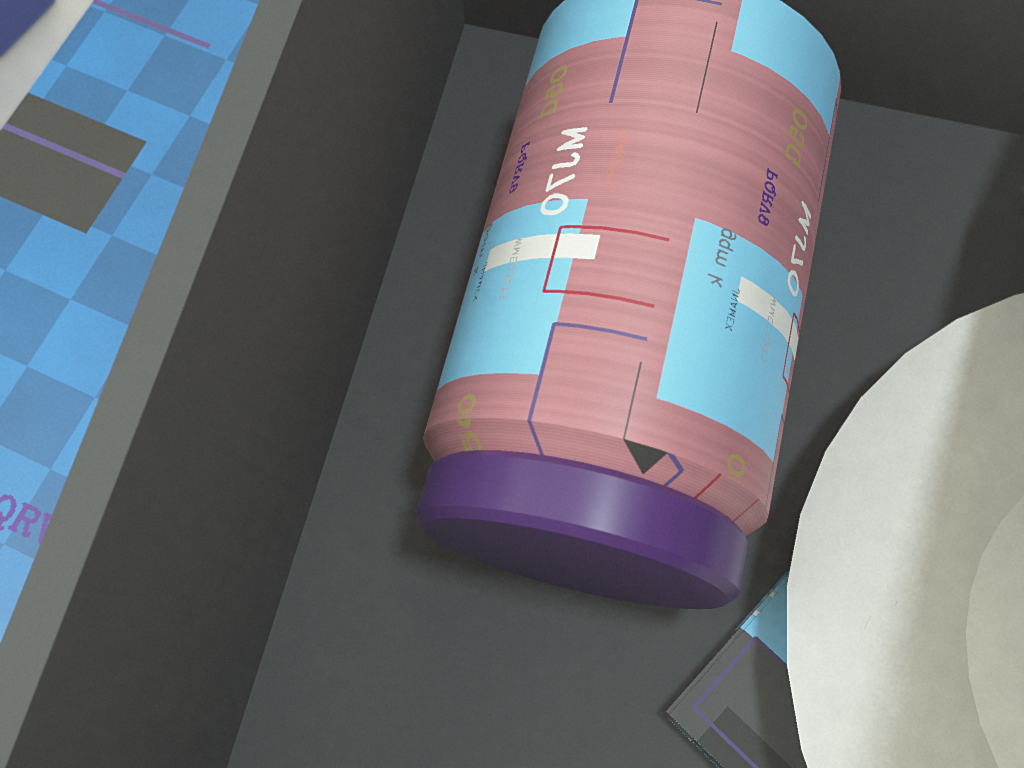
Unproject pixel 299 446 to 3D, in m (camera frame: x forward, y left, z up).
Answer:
(0.253, 0.053, -0.016)

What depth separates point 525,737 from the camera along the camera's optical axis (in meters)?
0.256

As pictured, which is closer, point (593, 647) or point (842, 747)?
point (842, 747)

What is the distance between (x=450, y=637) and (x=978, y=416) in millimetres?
148

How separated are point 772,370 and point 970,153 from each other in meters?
0.140

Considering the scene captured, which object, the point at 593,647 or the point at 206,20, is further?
the point at 206,20

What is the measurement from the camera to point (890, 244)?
30.0 cm

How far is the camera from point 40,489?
0.925 feet

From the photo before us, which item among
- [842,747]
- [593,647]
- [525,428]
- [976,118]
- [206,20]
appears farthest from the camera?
[206,20]

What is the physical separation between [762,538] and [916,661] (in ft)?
0.164

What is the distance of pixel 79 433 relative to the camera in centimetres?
28.7

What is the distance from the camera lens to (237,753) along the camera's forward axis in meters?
0.256

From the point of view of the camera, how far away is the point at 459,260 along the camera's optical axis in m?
0.300

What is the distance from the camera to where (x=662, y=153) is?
0.716 ft

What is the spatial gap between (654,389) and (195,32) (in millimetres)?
218

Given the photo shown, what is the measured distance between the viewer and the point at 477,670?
0.261 m

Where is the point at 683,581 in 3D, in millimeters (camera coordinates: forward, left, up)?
(212, -36, -41)
